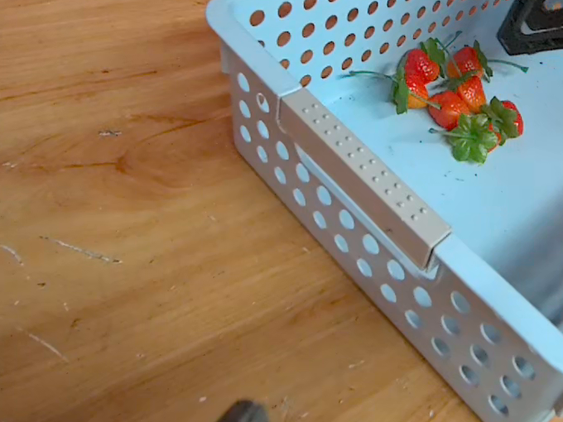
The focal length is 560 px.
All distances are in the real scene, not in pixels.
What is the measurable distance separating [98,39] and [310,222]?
0.577 feet

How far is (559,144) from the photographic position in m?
0.319

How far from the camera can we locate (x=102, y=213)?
28.7 cm

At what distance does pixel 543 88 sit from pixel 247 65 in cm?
23.0

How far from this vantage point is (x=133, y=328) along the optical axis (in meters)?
0.255

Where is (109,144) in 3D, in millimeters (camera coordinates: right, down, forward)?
(-79, -33, 311)

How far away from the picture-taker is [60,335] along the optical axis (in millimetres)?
254

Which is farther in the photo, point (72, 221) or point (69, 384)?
point (72, 221)

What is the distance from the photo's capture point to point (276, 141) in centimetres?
25.7

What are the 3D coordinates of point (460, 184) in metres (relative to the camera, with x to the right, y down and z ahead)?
(0.097, -0.012, 0.297)

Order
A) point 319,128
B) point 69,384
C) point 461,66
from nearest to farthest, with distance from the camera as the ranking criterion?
1. point 319,128
2. point 69,384
3. point 461,66

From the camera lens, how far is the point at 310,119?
20.7 cm

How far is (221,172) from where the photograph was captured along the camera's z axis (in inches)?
11.91

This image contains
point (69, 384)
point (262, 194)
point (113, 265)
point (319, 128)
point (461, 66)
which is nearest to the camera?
point (319, 128)

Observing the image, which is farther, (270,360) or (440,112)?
(440,112)

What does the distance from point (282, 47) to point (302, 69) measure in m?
0.021

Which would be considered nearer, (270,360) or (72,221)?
(270,360)

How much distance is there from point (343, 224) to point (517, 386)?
0.297 ft

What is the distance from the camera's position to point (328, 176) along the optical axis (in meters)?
0.231

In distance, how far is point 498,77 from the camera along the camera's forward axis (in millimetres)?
357

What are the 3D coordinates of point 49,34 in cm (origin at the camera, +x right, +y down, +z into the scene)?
(-12.4, -9.6, 35.9)

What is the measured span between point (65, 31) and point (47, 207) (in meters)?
0.121

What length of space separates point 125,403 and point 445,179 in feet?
0.556
